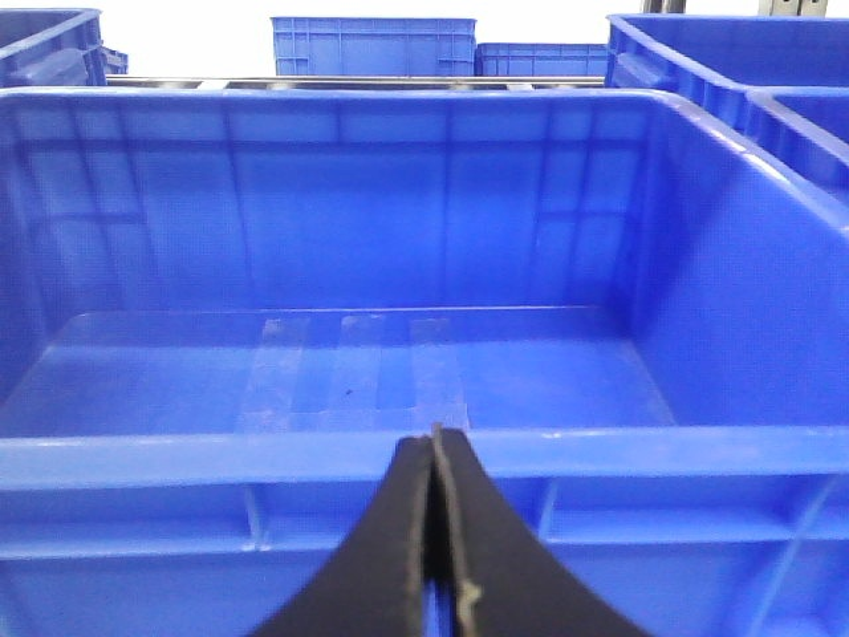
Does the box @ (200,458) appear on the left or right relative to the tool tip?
left
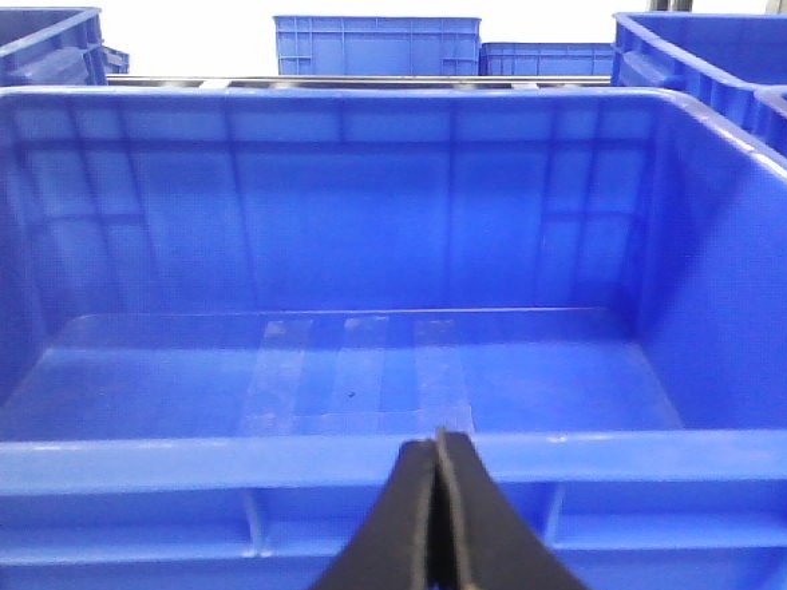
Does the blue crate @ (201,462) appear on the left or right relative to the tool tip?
left
